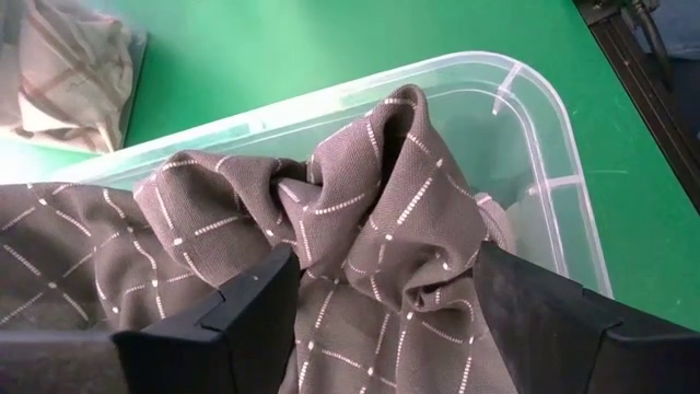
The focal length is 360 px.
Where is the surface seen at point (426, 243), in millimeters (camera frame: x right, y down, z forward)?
(26, 15, 129)

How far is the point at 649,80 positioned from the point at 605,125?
1.55 inches

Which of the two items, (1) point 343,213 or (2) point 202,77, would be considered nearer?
(1) point 343,213

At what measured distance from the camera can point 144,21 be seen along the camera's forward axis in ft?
1.236

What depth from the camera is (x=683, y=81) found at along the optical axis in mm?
228

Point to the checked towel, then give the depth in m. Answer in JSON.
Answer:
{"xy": [372, 208], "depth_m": 0.139}

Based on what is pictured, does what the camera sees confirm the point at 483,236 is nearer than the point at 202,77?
Yes

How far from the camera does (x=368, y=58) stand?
0.961 feet

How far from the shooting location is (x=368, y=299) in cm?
17.5

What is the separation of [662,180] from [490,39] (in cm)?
14.9

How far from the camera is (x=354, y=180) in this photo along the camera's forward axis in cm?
12.8

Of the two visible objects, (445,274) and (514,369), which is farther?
(445,274)

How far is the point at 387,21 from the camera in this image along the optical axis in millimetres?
292

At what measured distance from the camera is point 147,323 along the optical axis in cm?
17.9

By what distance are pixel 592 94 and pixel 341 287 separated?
8.48 inches

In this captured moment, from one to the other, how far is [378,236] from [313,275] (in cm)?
5.0

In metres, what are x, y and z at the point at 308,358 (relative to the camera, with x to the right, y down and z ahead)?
(-0.020, 0.072, 0.161)

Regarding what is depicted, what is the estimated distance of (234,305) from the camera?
66 millimetres
